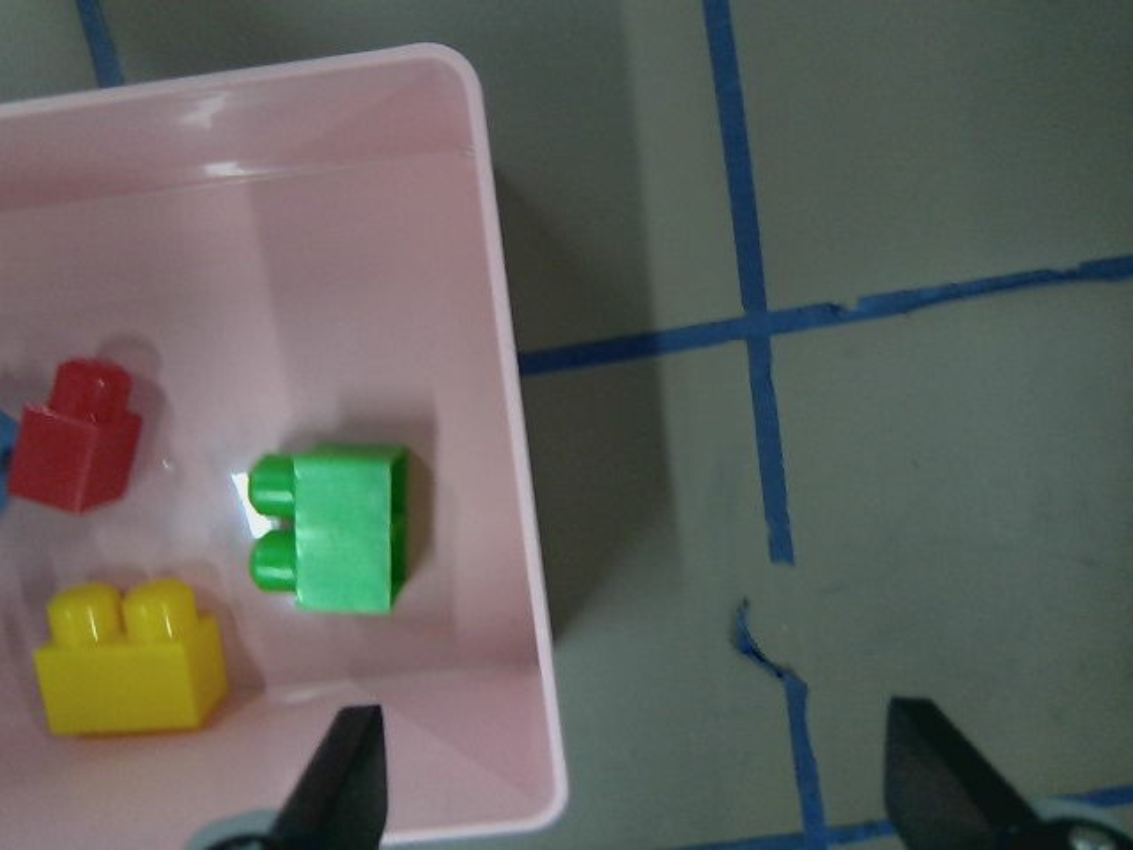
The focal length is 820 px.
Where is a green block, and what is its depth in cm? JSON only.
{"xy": [337, 556], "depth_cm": 32.3}
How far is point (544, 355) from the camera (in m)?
0.342
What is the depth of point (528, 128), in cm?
32.8
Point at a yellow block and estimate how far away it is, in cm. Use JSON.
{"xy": [135, 663], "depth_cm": 33.5}
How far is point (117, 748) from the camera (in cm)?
34.3
